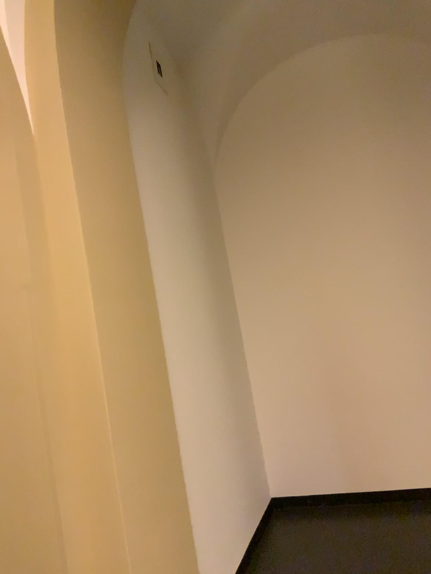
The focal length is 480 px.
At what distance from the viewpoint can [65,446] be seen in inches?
61.6

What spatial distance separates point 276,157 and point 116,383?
2944 mm

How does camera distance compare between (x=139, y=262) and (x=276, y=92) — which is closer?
(x=139, y=262)

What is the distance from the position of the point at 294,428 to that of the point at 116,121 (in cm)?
284

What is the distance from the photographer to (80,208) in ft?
5.57

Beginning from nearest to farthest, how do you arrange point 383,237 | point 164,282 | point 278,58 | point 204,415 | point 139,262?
1. point 139,262
2. point 164,282
3. point 204,415
4. point 383,237
5. point 278,58

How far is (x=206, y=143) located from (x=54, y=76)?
2431 mm

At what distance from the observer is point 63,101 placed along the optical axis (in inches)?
69.4

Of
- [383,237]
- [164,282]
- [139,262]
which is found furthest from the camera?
[383,237]

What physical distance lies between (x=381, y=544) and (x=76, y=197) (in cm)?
288

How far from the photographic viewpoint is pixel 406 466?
3684 mm

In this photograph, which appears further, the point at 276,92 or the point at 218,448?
the point at 276,92

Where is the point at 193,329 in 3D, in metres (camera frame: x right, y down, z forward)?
(-0.13, 0.31, 3.01)

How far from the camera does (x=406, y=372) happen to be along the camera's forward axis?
3.71 meters

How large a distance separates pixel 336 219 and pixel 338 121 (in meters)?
0.82

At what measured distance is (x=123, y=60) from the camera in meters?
2.28

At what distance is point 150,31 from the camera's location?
335 cm

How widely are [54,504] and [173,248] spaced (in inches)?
67.1

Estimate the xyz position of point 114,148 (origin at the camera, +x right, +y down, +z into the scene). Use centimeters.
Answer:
(-44, -58, 209)

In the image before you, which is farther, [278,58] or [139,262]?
[278,58]

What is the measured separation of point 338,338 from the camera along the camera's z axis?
12.7 feet

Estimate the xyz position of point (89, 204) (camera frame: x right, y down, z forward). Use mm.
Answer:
(-459, -283, 1771)

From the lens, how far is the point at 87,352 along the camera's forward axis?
1.63m
